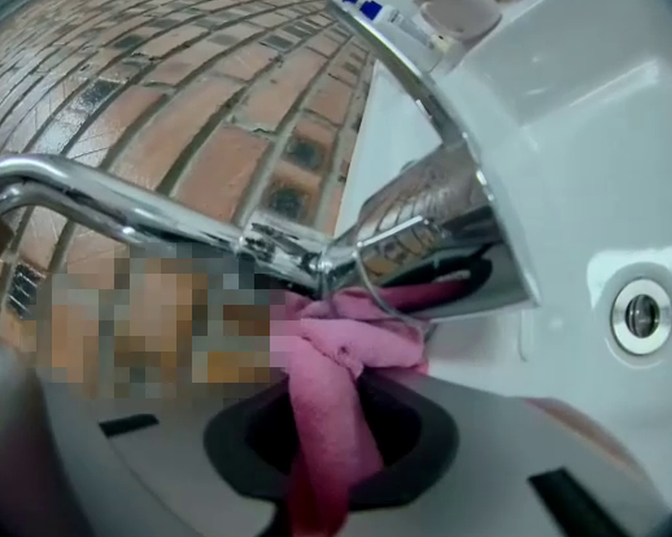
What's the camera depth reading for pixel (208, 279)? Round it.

5 inches

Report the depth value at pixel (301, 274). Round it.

3 inches

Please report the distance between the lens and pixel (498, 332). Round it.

3 inches

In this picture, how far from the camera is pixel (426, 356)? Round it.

4 inches

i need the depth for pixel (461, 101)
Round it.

6 inches

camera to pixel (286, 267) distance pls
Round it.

3 inches

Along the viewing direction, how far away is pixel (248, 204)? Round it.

6 inches

